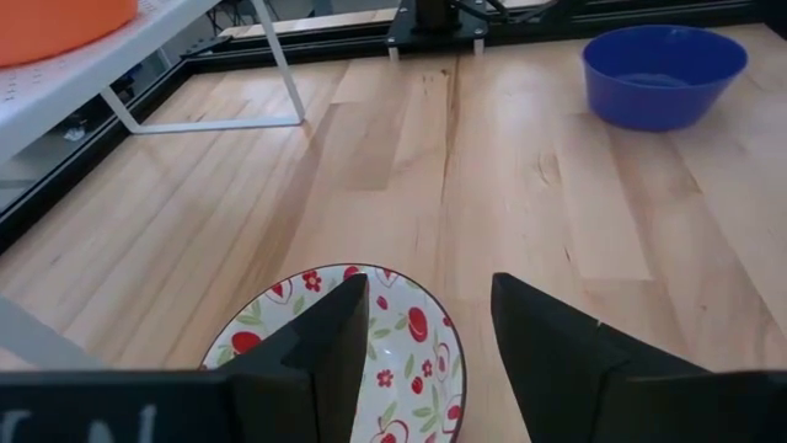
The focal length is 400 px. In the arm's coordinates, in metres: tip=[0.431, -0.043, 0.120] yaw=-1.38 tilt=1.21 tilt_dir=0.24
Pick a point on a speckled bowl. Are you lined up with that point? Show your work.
Speckled bowl: at (394, 357)
Going straight down, the gripper lands at: (445, 408)
Error right in the image ≈ -0.025 m
Error up in the image ≈ 0.045 m
Image right, in the arm's axes = (cos(yaw), sin(yaw)) = (cos(-1.38), sin(-1.38)) = (0.190, -0.982)
Image up, in the arm's axes = (-sin(yaw), cos(yaw)) = (0.982, 0.190)
Move = error right × image right + error up × image up = -0.025 × (0.190, -0.982) + 0.045 × (0.982, 0.190) = (0.039, 0.033) m
Target = tip + move = (0.431, -0.043) + (0.039, 0.033) = (0.470, -0.010) m
Distance to move = √(0.039² + 0.033²) = 0.051 m
Lined up (within 0.02 m)? 0.051 ≥ 0.02, so no
